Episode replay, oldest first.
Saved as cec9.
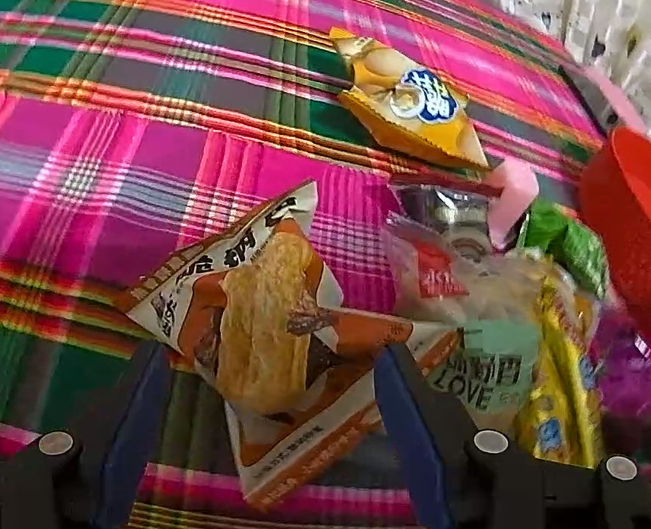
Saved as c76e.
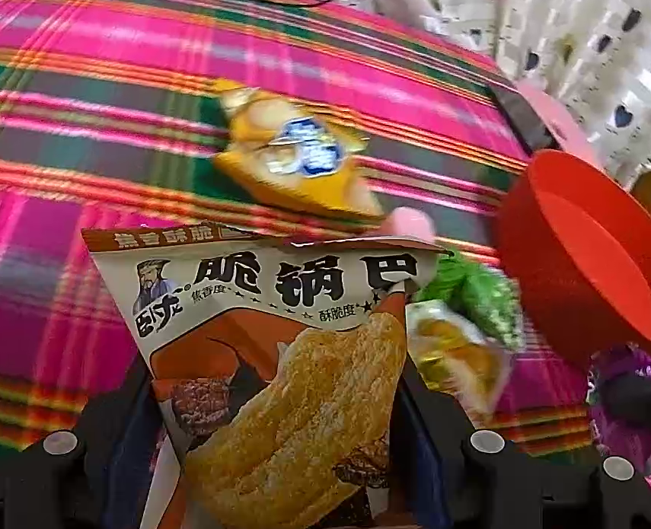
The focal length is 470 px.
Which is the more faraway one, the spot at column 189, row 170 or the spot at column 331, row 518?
spot at column 189, row 170
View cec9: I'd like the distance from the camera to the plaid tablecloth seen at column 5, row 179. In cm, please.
18.1
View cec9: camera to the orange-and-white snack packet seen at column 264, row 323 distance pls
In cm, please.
13.0
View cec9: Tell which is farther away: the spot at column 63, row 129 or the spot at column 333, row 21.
spot at column 333, row 21
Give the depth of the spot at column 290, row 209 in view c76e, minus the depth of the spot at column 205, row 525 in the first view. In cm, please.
14.6
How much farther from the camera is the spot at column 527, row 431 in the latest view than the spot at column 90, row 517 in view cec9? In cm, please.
18.0
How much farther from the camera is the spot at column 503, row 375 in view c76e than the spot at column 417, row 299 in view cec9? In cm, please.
8.0
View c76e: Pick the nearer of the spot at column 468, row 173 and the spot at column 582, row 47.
spot at column 468, row 173
